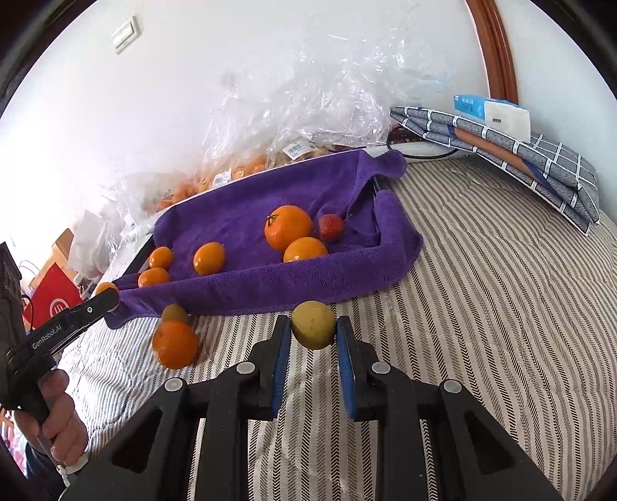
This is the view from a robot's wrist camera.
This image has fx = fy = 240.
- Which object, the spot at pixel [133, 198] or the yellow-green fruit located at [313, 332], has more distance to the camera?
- Farther: the spot at pixel [133, 198]
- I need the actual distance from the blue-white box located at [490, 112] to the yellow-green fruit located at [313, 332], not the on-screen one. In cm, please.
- Looks like 36.5 cm.
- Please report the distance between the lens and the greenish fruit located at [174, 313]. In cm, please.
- The camera is 18.4 cm from the greenish fruit located at [174, 313].
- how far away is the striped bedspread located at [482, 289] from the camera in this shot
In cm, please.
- It's roughly 13.6 cm from the lens.
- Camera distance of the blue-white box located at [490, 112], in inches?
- Close to 8.4 in.
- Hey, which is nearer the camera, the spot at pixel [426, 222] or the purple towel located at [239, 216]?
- The spot at pixel [426, 222] sits closer.
